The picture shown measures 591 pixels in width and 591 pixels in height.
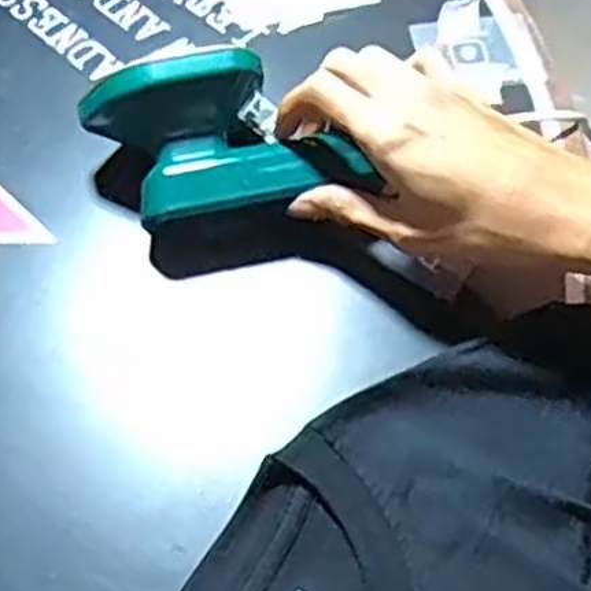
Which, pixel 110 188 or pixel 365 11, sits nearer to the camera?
pixel 110 188

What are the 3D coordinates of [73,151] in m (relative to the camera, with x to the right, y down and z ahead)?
(-0.128, -0.083, 0.527)

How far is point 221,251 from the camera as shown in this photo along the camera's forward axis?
49.0 cm

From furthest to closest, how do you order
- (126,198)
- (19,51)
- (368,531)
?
(19,51), (126,198), (368,531)

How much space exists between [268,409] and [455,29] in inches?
10.95

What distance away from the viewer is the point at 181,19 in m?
0.579

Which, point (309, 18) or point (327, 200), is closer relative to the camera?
point (327, 200)

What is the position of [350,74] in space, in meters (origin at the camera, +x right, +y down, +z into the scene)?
(0.026, -0.107, 0.446)

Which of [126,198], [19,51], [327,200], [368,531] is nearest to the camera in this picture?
[368,531]

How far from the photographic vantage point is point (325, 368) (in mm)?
464

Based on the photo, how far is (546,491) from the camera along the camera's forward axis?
1.382ft

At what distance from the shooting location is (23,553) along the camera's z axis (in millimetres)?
414

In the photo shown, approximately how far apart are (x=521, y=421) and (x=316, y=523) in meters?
0.111

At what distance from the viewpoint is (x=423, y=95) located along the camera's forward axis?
43.3cm

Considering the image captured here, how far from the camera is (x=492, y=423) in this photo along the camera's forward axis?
1.434ft

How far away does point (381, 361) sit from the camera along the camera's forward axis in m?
0.462

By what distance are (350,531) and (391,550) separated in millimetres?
20

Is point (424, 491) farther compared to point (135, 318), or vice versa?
point (135, 318)

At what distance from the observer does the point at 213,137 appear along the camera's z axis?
0.483m

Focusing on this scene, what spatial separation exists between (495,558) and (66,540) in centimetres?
19.3

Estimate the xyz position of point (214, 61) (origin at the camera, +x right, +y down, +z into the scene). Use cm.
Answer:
(-4.1, -11.8, 46.1)

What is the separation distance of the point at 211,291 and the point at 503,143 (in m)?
0.167

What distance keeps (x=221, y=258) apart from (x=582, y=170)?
188 mm
